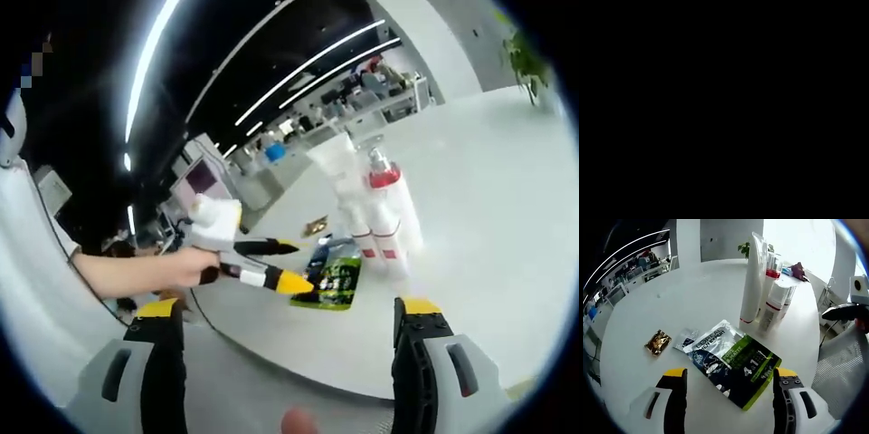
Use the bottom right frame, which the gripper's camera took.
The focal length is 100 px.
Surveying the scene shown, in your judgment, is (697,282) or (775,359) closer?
(775,359)

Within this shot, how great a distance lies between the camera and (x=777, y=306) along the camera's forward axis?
134 mm

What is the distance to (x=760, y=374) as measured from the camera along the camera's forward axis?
0.142 metres

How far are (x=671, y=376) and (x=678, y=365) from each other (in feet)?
0.271

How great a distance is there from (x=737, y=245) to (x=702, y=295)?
266.0 cm

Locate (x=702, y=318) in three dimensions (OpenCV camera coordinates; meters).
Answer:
(-0.060, -0.021, 0.238)

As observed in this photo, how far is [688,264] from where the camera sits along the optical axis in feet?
6.971

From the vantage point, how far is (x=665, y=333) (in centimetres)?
19.9

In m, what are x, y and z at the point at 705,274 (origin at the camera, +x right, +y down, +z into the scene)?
(-0.131, -0.327, 0.521)

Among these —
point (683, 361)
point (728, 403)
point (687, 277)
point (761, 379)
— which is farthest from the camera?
point (687, 277)

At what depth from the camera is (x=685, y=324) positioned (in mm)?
224

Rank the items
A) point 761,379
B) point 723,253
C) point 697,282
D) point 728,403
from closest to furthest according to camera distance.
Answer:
point 728,403, point 761,379, point 697,282, point 723,253

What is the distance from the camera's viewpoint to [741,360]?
0.527 feet

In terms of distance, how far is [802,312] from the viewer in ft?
0.902

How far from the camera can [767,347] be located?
0.181 metres

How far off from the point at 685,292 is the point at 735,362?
32.2 cm

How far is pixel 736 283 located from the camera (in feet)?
1.321

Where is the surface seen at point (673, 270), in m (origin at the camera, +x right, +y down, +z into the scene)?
(-0.540, -0.565, 0.728)

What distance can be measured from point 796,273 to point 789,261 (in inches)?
51.18

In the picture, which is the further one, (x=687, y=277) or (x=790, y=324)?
(x=687, y=277)

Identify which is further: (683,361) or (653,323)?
(653,323)

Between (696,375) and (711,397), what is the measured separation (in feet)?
0.148

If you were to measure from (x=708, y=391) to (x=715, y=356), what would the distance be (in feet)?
0.210
